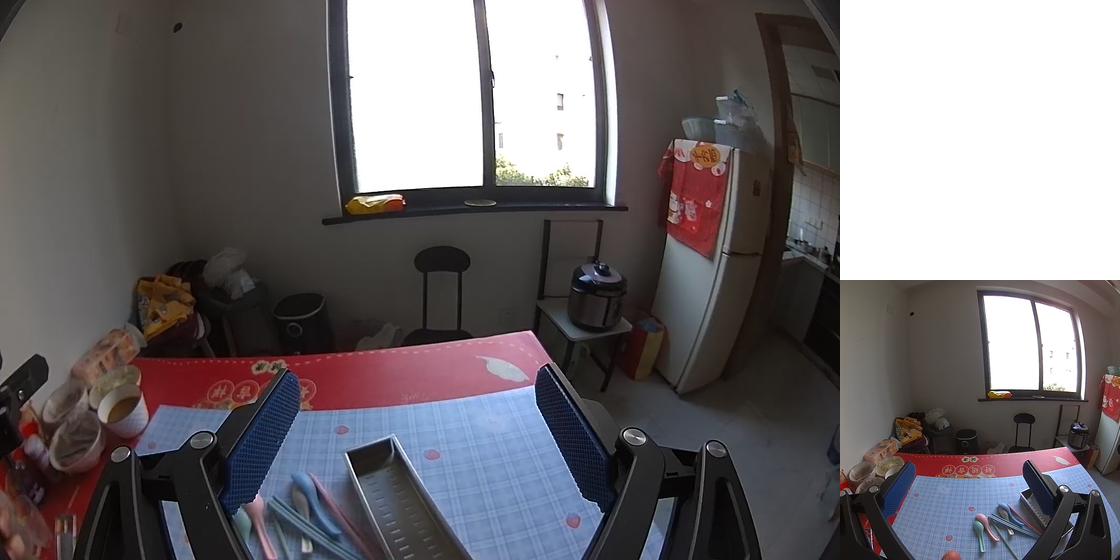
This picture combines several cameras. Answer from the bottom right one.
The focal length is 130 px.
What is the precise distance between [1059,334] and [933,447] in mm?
2138

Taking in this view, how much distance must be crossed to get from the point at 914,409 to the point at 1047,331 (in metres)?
1.953

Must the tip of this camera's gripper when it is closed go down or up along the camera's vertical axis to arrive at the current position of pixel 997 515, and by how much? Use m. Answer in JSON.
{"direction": "down", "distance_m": 0.331}

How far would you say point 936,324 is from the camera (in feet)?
3.675

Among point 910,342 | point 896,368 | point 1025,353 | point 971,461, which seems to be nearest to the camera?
point 971,461

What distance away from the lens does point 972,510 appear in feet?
1.452

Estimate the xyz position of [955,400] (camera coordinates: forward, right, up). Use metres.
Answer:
(1.421, -0.267, 0.209)

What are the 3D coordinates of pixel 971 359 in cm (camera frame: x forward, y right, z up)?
(128.7, -7.4, 63.3)

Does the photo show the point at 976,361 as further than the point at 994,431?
No

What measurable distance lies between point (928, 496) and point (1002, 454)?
0.503 metres

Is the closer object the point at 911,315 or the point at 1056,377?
the point at 911,315

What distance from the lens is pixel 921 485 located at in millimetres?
561

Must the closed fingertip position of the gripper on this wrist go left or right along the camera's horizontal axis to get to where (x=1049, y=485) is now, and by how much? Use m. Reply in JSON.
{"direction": "right", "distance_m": 0.062}

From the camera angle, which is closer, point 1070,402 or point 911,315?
point 911,315

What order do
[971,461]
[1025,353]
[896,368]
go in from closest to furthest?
1. [971,461]
2. [896,368]
3. [1025,353]

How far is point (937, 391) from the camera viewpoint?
138.4 centimetres

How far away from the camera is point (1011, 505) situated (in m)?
0.459

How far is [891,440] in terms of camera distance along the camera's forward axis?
2.684 feet

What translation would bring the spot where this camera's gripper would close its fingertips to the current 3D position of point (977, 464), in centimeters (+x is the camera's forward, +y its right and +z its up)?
(60.2, -0.1, -21.6)

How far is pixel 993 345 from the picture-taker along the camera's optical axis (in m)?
1.356

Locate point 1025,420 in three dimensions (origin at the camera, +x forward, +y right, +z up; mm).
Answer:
(1415, 502, -7)

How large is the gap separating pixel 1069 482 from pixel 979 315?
1627 millimetres

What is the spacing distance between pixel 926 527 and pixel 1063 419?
179.4cm

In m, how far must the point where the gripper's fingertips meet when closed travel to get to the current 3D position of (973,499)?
0.478

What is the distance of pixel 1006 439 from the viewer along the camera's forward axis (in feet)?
5.153

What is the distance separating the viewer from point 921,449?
0.973 m

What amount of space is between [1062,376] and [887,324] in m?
2.108
